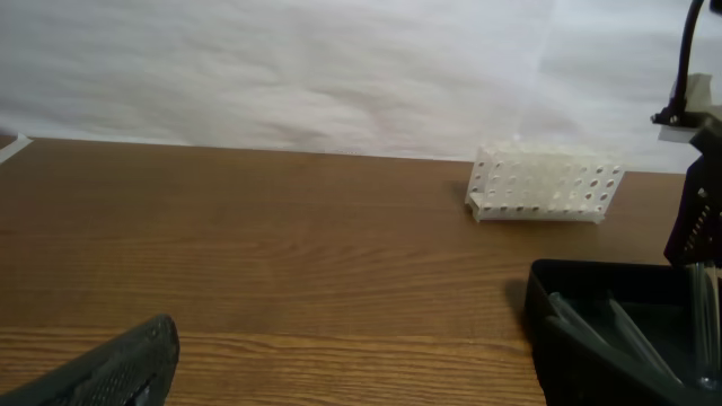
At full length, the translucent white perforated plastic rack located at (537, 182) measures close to 184 mm.
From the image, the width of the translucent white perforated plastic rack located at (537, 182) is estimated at 96 mm.
